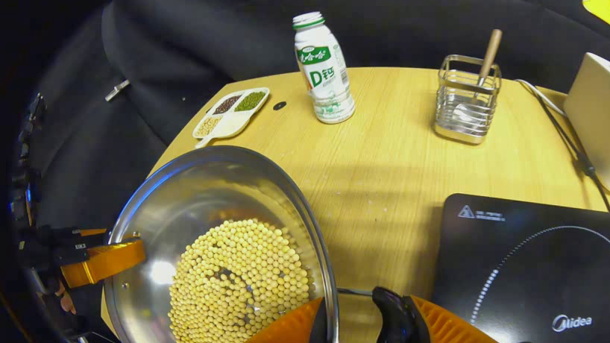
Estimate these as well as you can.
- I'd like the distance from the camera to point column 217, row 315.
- That's 17.7 centimeters.
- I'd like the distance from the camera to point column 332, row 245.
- That's 24.8 centimeters.
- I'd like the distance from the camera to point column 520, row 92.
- That's 30.6 centimeters.
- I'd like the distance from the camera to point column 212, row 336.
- That's 16.2 centimeters.
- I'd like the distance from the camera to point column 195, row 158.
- That's 20.6 centimeters.
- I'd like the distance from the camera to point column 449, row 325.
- That's 7.3 centimeters.
